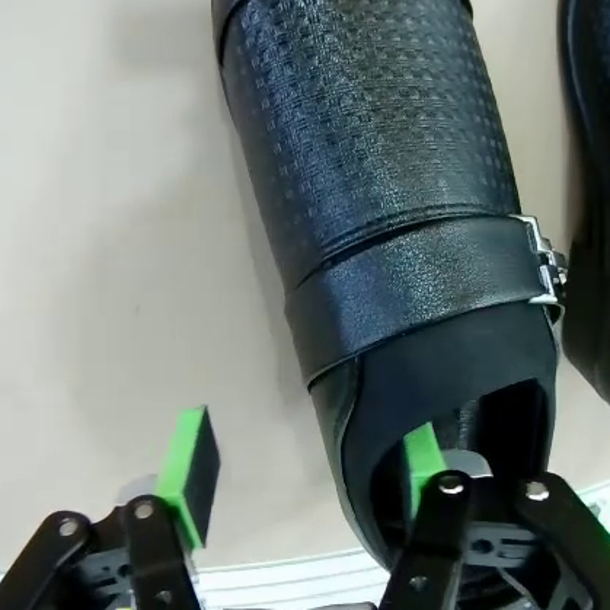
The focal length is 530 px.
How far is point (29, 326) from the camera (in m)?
0.186
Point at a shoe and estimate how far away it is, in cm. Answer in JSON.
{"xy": [420, 283], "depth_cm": 11.5}
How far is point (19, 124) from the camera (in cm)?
16.1
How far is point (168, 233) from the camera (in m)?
0.184
